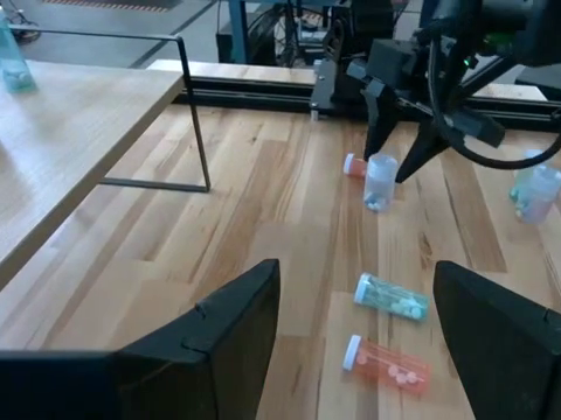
- measured fingertip distance to the white cap at (352, 350): 20 cm
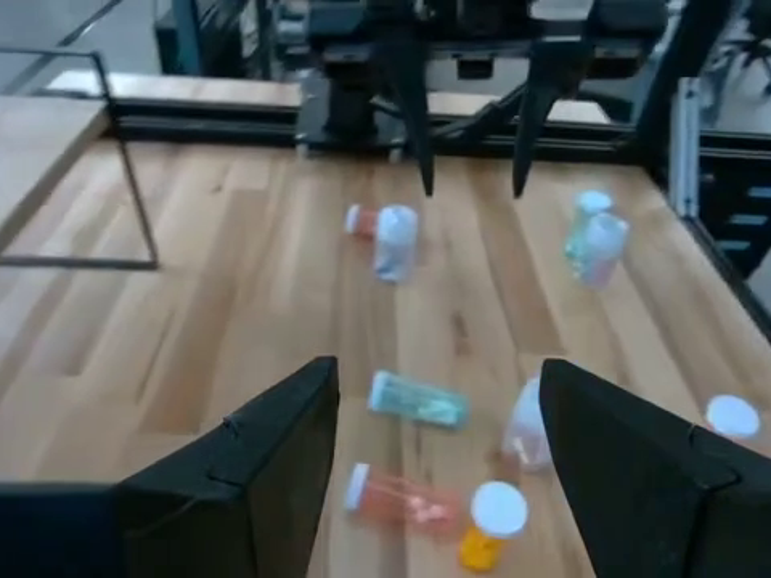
- measured fingertip distance to the round white cap at (500, 504): 17 cm
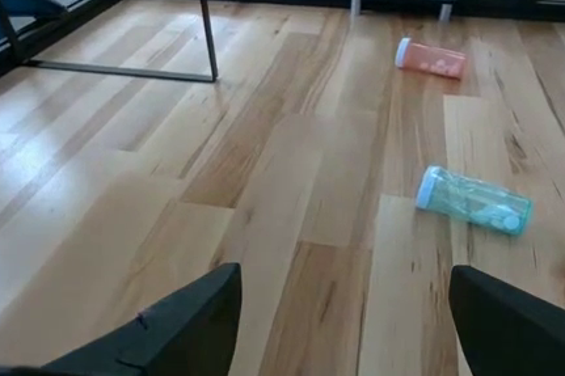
- measured fingertip distance to the pink bottle: 33 cm
